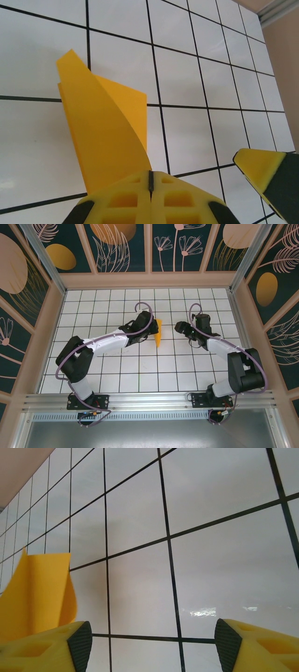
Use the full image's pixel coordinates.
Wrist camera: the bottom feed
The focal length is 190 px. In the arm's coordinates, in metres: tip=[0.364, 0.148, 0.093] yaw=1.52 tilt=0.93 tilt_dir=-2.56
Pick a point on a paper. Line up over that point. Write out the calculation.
Paper: at (37, 593)
Going straight down, the gripper lands at: (212, 619)
Error right in the picture: about -0.133 m
Error up in the picture: about 0.026 m
Picture right, in the arm's axes = (cos(yaw), sin(yaw)) = (cos(1.52), sin(1.52)) = (0.051, 0.999)
Picture up, in the arm's axes = (-sin(yaw), cos(yaw)) = (-0.999, 0.051)
Move = error right * picture right + error up * picture up = -0.133 * (0.051, 0.999) + 0.026 * (-0.999, 0.051) = (-0.033, -0.132) m
Goal = tip + move = (0.364, 0.148) + (-0.033, -0.132) = (0.331, 0.016) m
Length of the move = sqrt((-0.033)^2 + (-0.132)^2) = 0.136 m
Lined up already (within 0.02 m)? 0.136 >= 0.02, so no
